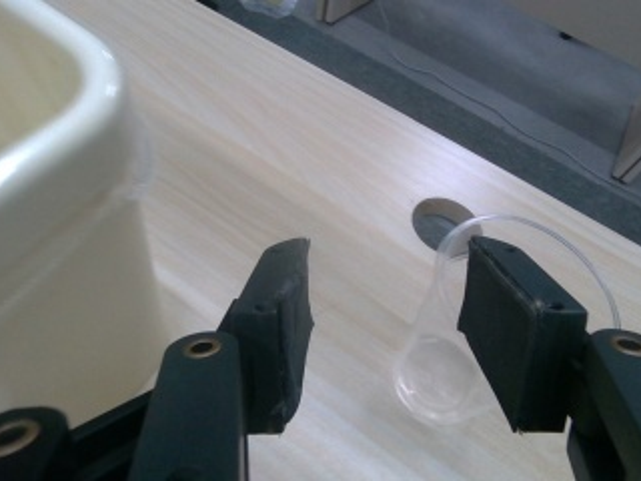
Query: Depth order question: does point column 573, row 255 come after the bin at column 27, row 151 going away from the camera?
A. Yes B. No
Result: A.
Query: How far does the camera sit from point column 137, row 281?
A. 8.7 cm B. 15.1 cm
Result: B.
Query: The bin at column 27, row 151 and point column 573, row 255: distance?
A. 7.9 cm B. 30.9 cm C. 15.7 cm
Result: B.
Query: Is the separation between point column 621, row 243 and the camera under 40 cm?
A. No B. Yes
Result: B.
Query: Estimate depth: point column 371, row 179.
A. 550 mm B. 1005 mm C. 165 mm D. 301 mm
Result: D.
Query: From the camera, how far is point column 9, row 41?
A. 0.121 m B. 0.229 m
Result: A.
